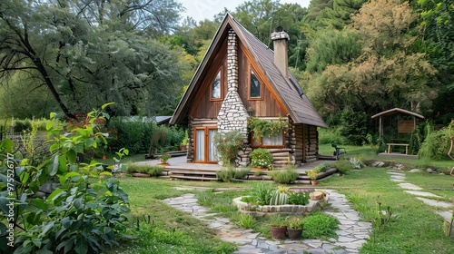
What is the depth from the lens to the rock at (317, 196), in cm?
766.4
